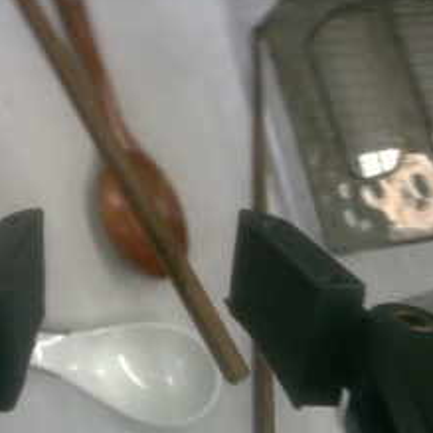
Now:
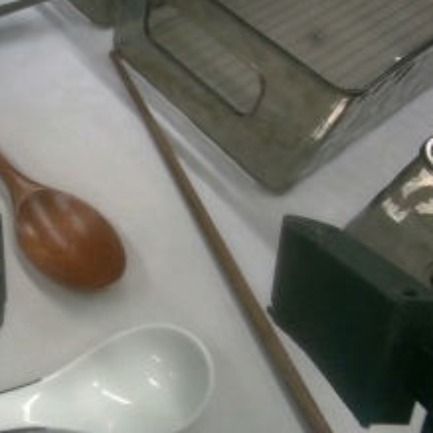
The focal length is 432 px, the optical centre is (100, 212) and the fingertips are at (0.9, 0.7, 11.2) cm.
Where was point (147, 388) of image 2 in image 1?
[162, 382]
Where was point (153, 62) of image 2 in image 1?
[294, 60]
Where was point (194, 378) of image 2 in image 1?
[202, 391]
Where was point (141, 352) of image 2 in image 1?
[166, 349]
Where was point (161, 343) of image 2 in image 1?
[187, 350]
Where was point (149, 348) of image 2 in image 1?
[174, 349]
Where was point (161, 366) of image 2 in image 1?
[179, 370]
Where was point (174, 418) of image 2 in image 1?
[174, 416]
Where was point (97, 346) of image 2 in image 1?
[129, 325]
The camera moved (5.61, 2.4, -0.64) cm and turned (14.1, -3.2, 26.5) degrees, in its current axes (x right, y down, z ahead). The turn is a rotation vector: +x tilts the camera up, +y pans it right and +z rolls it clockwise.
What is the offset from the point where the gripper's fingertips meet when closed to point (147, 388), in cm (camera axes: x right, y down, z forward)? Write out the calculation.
Match in image 1: (162, 382)
Lens distortion: small
With the camera's turn undone = (162, 382) rotated by (-14.1, 3.2, -26.5) degrees = (302, 459)
Disparity in x = 302 - 147 = 155 px
Pixels from centre = 302 - 100 = 202 px
Depth = (focal length * move right - pixels from centre * move ahead) / disparity = (432 * 5.61 - 202 * (-0.64)) / 155 = (2423.52 - (-129.28)) / 155 = 2552.8 / 155 = 16.5 cm
Right of the camera = (x - centre x) * depth / focal length = (147 - 100) * 16.5 / 432 = 1.8 cm
Down from the camera = (y - centre y) * depth / focal length = (388 - 212) * 16.5 / 432 = 6.7 cm
From the fingertips = (right, down, depth) - fingertips = (1.8, 6.7, 16.5) - (0.9, 0.7, 11.2) = (0.9, 6.0, 5.3) cm
Between the fingers? no
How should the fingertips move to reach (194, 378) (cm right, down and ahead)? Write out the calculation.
Match in image 1: (202, 391)
Lens distortion: small
With the camera's turn undone = (202, 391) rotated by (-14.1, 3.2, -26.5) degrees = (349, 449)
Disparity in x = 349 - 194 = 155 px
Pixels from centre = 349 - 100 = 249 px
Depth = (focal length * move right - pixels from centre * move ahead) / disparity = (432 * 5.61 - 249 * (-0.64)) / 155 = (2423.52 - (-159.36)) / 155 = 2582.88 / 155 = 16.7 cm
Right of the camera = (x - centre x) * depth / focal length = (194 - 100) * 16.7 / 432 = 3.6 cm
Down from the camera = (y - centre y) * depth / focal length = (378 - 212) * 16.7 / 432 = 6.4 cm
From the fingertips = (right, down, depth) - fingertips = (3.6, 6.4, 16.7) - (0.9, 0.7, 11.2) = (2.7, 5.7, 5.5) cm
Between the fingers? no
